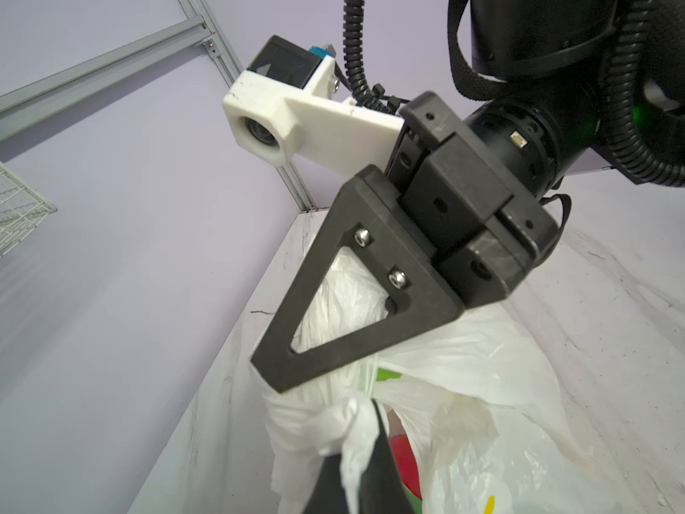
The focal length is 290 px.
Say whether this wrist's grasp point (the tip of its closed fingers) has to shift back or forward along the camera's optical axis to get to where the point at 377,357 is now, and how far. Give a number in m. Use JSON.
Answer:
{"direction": "forward", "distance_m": 0.022}

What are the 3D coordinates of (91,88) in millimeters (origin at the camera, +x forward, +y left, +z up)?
(383, 313, 198)

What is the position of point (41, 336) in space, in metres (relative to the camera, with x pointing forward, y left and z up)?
(0.359, 0.346, -0.085)

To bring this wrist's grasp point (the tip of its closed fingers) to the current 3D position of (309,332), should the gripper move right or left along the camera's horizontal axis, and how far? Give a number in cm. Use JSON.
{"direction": "left", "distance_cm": 1.8}

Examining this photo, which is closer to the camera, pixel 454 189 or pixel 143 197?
pixel 454 189

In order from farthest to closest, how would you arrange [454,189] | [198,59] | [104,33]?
1. [198,59]
2. [104,33]
3. [454,189]

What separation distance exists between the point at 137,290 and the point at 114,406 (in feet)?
0.482

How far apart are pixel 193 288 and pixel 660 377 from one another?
62.1 cm

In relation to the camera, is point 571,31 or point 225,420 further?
point 225,420

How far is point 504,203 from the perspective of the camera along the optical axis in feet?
0.285

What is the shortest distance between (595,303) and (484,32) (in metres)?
0.341

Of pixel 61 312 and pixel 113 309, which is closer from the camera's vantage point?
pixel 61 312

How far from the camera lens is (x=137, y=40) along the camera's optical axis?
45.4 cm

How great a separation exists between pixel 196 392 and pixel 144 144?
1.217ft

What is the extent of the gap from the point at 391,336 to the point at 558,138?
110mm

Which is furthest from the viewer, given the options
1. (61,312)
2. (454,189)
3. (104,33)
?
(104,33)

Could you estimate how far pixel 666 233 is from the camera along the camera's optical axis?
1.114 feet

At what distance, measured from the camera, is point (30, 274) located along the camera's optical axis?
352 millimetres

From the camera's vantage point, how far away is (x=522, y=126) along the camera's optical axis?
0.120 m

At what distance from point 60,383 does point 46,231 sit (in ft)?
0.557

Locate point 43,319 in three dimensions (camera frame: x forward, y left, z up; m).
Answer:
(0.360, 0.345, -0.068)

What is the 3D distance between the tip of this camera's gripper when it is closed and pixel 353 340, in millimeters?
25

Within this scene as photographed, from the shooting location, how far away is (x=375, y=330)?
109mm

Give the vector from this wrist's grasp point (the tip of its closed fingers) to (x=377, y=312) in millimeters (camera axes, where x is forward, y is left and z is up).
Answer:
(23, -9, 29)

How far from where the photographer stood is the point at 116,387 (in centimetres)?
41.8

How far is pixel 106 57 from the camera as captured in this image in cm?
39.8

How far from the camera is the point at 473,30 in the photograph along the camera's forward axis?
0.437ft
